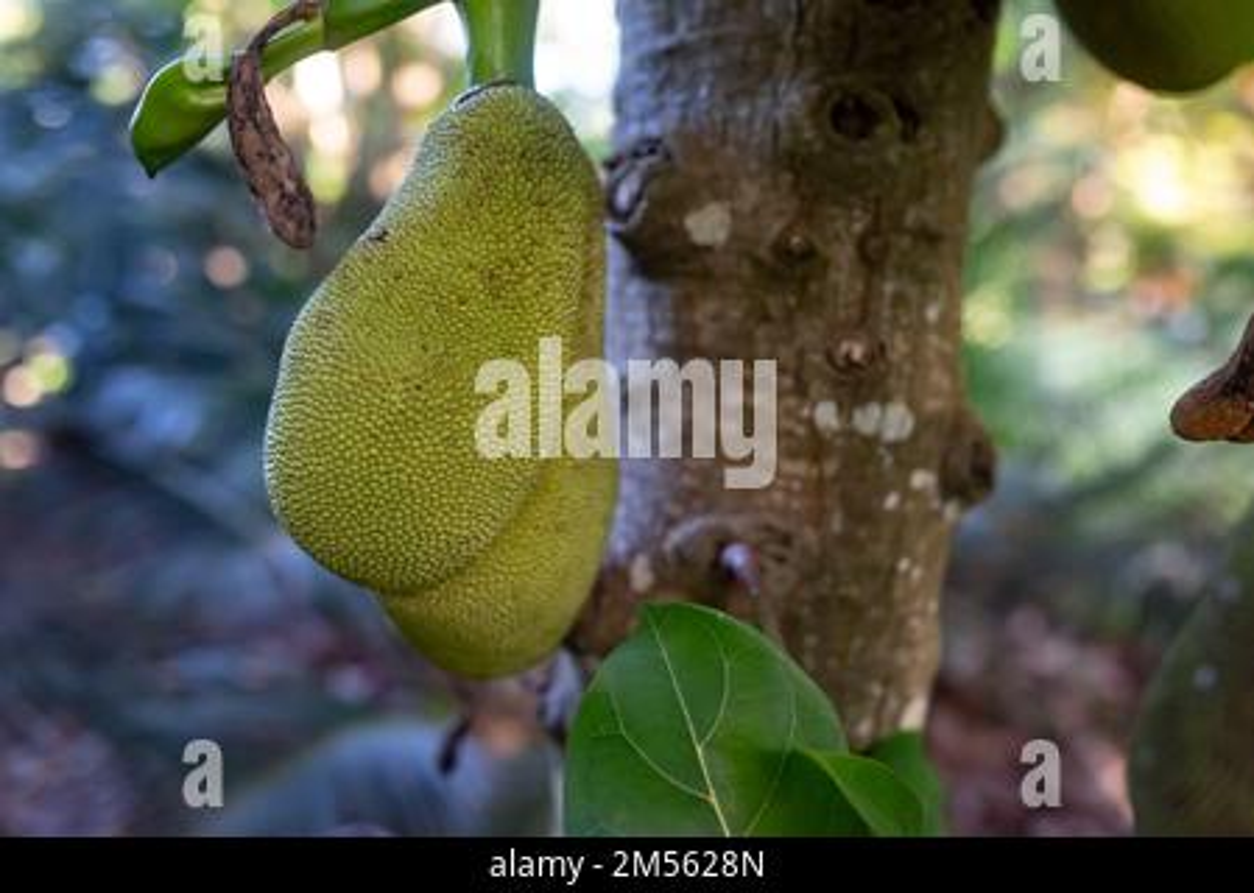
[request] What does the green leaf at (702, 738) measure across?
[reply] 10.3 centimetres
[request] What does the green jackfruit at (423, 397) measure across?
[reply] 14.2 centimetres
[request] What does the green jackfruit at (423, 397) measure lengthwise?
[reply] 23.4 centimetres
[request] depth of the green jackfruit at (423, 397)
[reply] 77.8 centimetres
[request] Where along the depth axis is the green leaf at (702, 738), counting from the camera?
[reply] 74.3 centimetres
